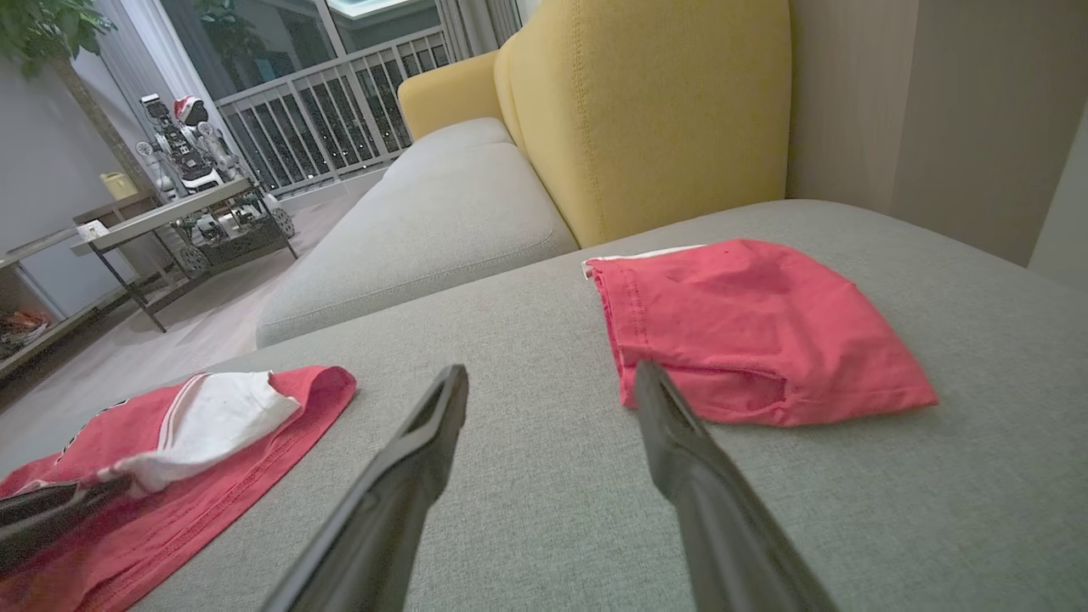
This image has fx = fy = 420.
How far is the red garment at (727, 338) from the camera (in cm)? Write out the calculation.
Actual size ≈ 14.9 cm
Endpoints: (613, 354), (881, 317)
Apparent size = √((881 − 613)² + (354 − 317)²) = 271 px
Depth = focal length × actual size ÷ apparent size = 420 × 14.9 ÷ 271 = 23.1 cm
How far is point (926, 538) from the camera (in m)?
0.165
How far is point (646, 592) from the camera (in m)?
0.177
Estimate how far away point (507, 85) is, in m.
1.606
